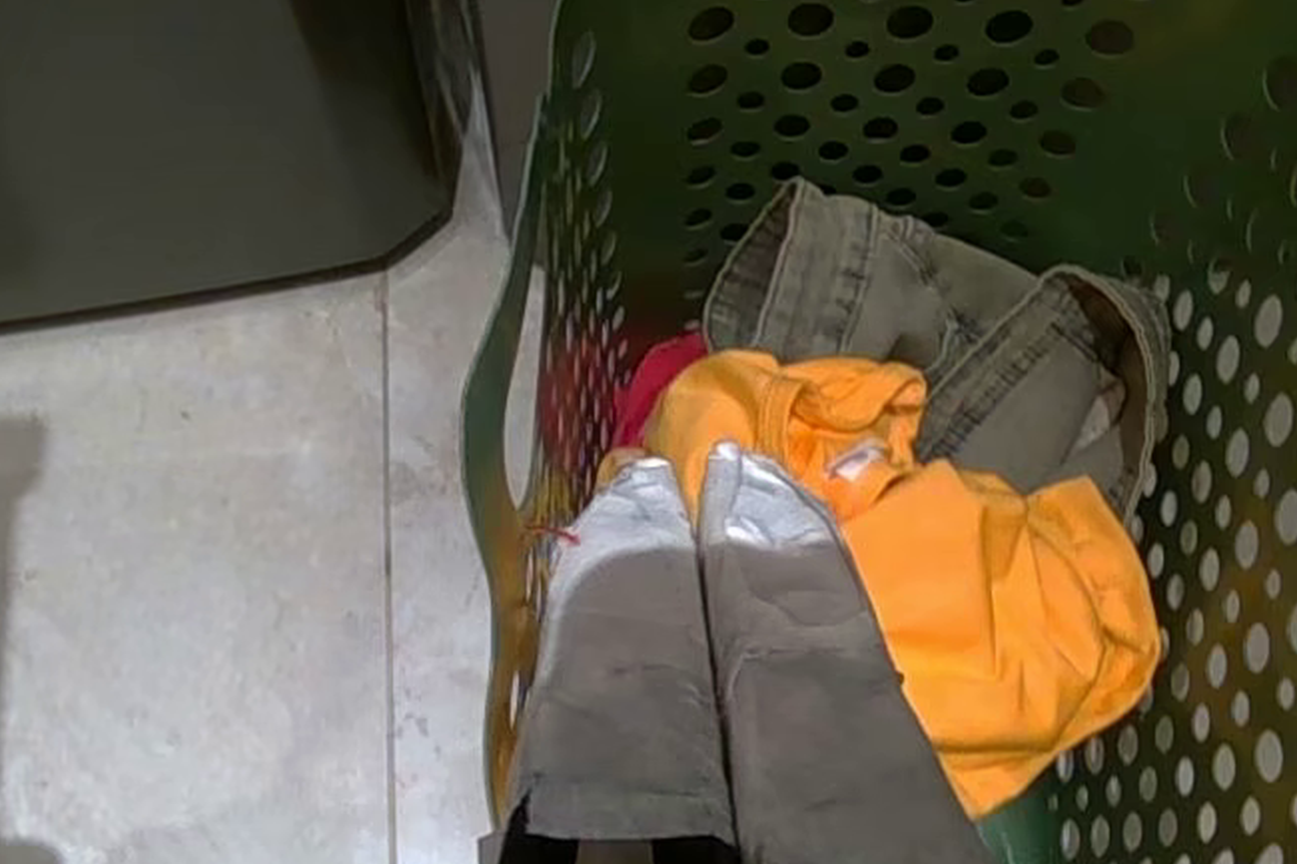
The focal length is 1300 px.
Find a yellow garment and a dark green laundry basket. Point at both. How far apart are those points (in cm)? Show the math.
Yellow garment: at (1002, 575), depth ≈ 49.5 cm
Dark green laundry basket: at (1054, 56), depth ≈ 51.3 cm
Difference in the image plane ≈ 20.9 cm
Depth difference = 51.3 - 49.5 = 1.8 cm
Straight-line distance = √(difference in the image plane² + depth difference²) = √(20.9² + 1.8²) = 21.0 cm
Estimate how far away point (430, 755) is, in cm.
65.4
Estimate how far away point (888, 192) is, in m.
0.598
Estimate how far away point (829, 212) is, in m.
0.559
